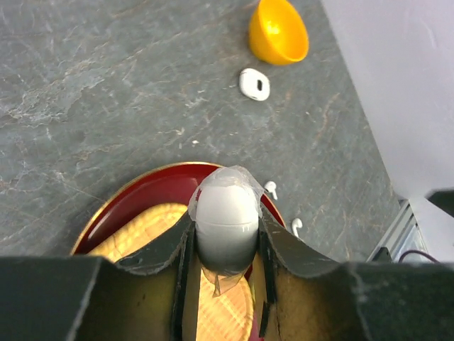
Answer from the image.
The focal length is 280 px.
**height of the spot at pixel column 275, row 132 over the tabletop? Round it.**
0.00m.

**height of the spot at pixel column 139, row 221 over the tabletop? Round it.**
0.03m.

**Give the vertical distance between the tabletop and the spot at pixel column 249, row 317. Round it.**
0.03m.

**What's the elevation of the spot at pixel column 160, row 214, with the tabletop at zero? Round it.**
0.03m.

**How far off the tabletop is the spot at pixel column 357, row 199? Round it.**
0.00m.

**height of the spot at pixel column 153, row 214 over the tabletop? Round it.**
0.03m.

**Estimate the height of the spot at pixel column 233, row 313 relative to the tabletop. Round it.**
0.02m.

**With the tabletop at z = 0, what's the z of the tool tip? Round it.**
0.19m.

